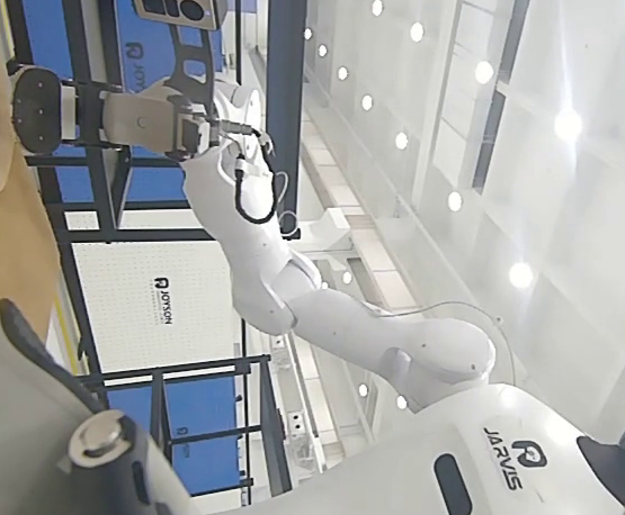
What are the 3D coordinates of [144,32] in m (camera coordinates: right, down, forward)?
(-0.852, -1.158, 2.984)

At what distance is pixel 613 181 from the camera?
14.580ft

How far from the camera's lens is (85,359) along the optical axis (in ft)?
12.444

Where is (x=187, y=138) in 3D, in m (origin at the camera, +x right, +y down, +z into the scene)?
(-0.096, -0.092, 0.447)

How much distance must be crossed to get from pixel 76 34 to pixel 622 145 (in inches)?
181.66

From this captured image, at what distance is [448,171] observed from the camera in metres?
6.252

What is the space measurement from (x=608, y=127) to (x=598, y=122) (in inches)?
4.02

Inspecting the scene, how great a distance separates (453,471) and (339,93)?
7.677 meters

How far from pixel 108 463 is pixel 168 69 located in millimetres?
3273

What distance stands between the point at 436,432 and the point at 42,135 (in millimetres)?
429

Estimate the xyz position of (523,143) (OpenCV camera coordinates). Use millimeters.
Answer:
(2088, -1154, 5185)

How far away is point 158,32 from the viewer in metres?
2.994

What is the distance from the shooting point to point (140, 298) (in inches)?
146.43

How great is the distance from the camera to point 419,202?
22.063ft

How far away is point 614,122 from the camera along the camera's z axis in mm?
4386

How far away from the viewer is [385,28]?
270.66 inches

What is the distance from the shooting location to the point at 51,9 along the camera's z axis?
2890mm

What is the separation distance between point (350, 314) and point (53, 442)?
0.610 meters
